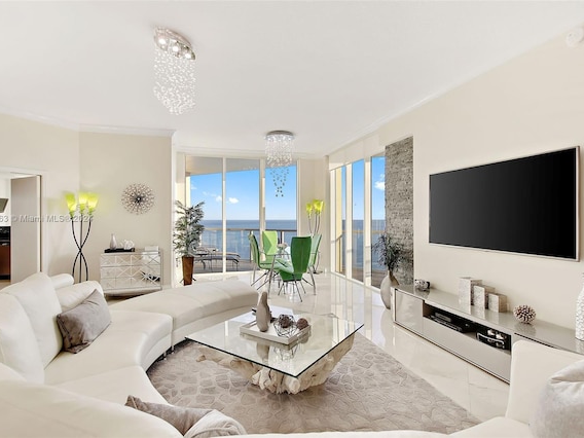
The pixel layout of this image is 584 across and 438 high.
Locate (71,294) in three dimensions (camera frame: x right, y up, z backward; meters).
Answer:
(-1.70, -0.58, -2.54)

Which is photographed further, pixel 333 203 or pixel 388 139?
pixel 333 203

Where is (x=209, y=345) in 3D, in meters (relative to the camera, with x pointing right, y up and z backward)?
(-0.60, -0.92, -2.38)

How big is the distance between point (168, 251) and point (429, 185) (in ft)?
14.0

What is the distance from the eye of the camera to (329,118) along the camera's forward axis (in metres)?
5.03

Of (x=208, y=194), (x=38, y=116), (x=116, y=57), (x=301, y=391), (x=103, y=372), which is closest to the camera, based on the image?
(x=103, y=372)

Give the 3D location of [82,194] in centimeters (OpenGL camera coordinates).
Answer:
(-327, 38, -513)

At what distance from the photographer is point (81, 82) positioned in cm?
361

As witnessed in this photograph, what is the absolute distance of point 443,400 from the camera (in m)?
2.32

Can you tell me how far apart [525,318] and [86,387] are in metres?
3.12

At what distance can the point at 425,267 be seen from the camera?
419 cm

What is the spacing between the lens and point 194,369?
9.08 ft

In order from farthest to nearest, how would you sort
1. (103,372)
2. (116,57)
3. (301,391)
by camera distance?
1. (116,57)
2. (301,391)
3. (103,372)

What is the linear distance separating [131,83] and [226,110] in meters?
1.31

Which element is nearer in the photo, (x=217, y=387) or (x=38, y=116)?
(x=217, y=387)

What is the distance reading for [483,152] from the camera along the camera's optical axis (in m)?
3.32

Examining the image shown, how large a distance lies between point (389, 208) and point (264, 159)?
360 centimetres

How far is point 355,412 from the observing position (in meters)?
2.16

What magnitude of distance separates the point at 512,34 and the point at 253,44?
6.93 ft

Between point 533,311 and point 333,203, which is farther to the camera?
point 333,203

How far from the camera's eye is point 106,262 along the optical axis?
5.12 m

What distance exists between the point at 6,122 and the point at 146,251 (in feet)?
8.39

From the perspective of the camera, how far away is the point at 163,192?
569cm
